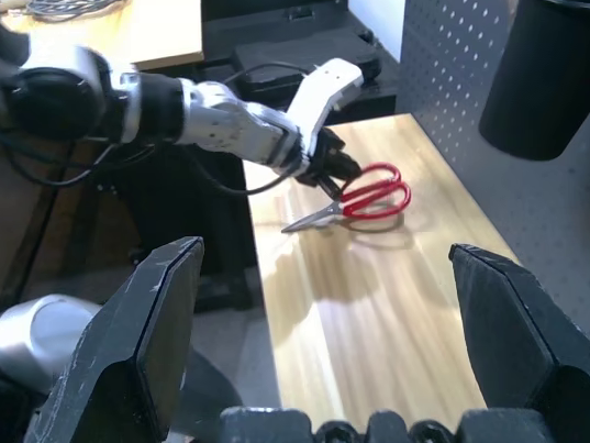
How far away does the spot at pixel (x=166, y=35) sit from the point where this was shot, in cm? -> roughly 76.6 centimeters
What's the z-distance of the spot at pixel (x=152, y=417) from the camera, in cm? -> roughly 8.6 centimeters
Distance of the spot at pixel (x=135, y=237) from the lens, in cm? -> roughly 142.3 centimeters
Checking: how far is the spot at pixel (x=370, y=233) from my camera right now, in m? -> roughly 0.545 meters
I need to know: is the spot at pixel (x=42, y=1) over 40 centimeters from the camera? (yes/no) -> yes
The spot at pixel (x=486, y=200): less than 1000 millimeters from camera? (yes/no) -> yes
